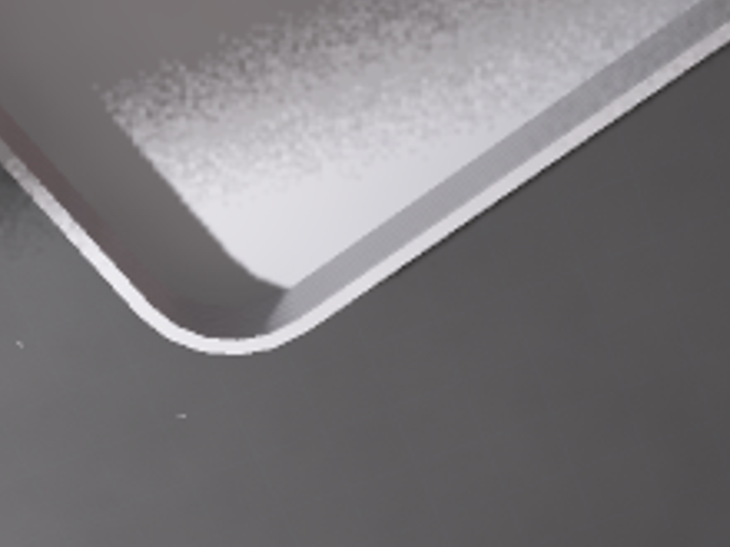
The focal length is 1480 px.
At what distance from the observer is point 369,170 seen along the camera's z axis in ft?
1.175

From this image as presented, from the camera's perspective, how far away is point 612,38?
0.352 m

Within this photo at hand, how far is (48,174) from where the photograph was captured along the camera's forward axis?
0.338 meters

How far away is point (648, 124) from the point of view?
0.366 m

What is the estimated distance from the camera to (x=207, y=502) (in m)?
0.397

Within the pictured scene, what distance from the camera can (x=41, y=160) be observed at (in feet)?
1.114

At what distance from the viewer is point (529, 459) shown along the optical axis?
404mm
